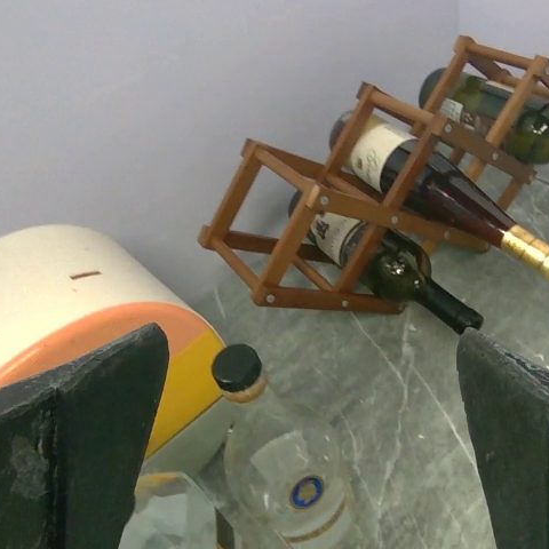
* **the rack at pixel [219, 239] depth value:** 52.1 centimetres
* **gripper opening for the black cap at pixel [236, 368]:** 2.8 centimetres
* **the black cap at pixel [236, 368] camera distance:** 28.6 centimetres
